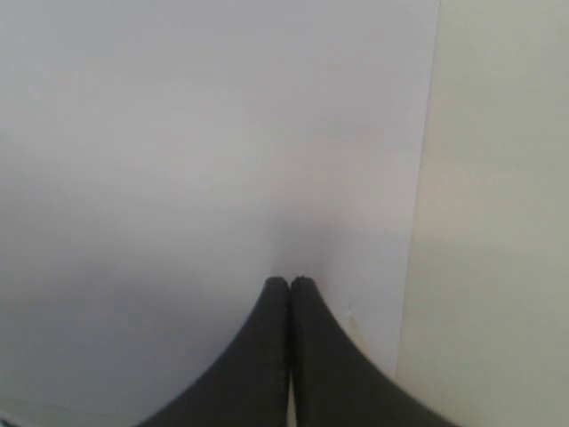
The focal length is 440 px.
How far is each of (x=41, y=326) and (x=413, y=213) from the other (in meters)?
0.122

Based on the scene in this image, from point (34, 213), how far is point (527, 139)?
0.167 metres

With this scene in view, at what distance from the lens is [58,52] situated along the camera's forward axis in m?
0.152

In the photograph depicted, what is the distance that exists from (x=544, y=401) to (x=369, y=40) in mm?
133

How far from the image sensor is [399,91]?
15.8 centimetres

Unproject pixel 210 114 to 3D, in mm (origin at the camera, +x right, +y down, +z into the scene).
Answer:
(-25, -28, 151)

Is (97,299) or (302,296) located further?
(97,299)

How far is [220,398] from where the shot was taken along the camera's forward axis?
0.214ft

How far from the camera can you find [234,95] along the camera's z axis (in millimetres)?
153

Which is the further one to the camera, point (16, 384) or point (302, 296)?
point (16, 384)

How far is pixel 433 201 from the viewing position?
0.149 meters

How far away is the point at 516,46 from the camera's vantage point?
16.4 cm

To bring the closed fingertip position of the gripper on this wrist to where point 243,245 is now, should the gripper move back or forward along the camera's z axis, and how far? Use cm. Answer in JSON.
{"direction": "forward", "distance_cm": 2.2}

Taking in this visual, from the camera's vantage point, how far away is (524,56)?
163 mm

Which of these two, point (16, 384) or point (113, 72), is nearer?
point (16, 384)

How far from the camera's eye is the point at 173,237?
0.462ft

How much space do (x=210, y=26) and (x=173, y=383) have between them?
0.120 metres

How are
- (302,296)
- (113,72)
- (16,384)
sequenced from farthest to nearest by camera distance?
1. (113,72)
2. (16,384)
3. (302,296)

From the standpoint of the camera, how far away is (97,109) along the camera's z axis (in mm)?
148

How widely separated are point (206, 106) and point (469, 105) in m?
0.093

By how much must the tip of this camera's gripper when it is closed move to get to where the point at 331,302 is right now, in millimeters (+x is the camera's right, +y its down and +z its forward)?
(13, 2, 20)

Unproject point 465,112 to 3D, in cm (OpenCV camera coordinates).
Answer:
(6.5, -2.9, 15.7)

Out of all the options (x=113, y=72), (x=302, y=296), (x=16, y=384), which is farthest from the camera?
(x=113, y=72)

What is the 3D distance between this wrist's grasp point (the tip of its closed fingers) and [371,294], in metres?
0.034

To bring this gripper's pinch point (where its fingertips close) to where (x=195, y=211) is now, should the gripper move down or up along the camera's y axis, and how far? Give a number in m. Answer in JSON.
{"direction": "up", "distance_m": 0.026}

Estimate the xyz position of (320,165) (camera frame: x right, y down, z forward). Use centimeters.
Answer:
(1.3, -1.0, 15.0)
